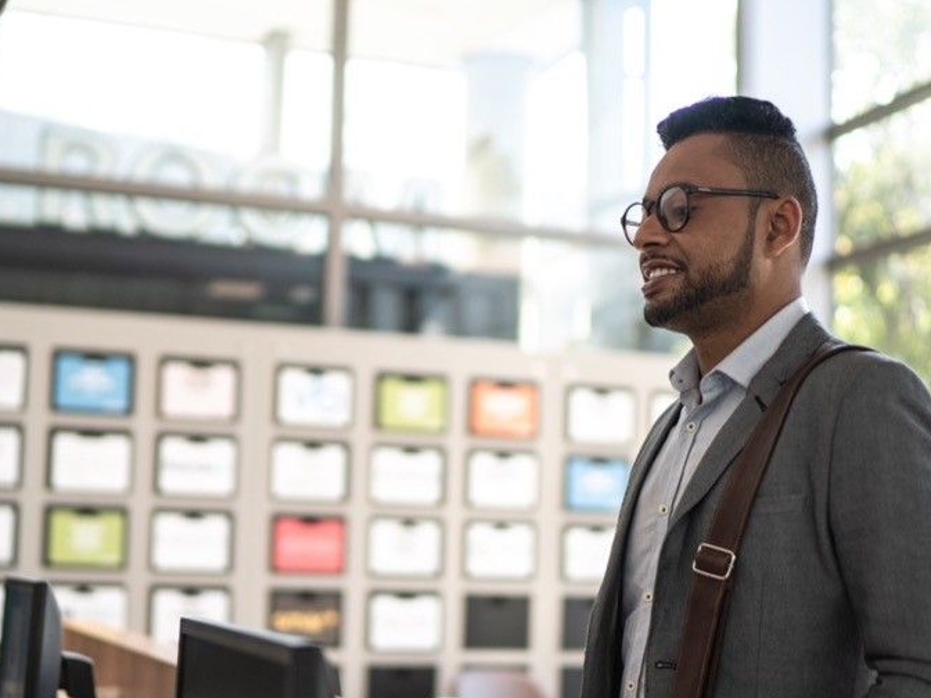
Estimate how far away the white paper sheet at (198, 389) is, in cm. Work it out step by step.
Opposite edges: (158, 389), (238, 389)
Physical span ≈ 34.9 cm
Span in pixels = 238 - 158 = 80 px
Focal length ≈ 1500 px
Distance = focal length × physical span / span in pixels = 1500 × 34.9 / 80 = 654.4 cm
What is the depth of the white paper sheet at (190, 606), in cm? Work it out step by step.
Opposite edges: (149, 616), (231, 616)
Physical span ≈ 35.6 cm
Span in pixels = 231 - 149 = 82 px
Distance = focal length × physical span / span in pixels = 1500 × 35.6 / 82 = 651.2 cm
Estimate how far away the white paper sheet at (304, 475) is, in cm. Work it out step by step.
Opposite edges: (270, 472), (348, 472)
Physical span ≈ 34.9 cm
Span in pixels = 348 - 270 = 78 px
Distance = focal length × physical span / span in pixels = 1500 × 34.9 / 78 = 671.2 cm
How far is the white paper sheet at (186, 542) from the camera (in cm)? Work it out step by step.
Opposite edges: (151, 542), (232, 542)
Physical span ≈ 35.2 cm
Span in pixels = 232 - 151 = 81 px
Distance = focal length × physical span / span in pixels = 1500 × 35.2 / 81 = 651.9 cm
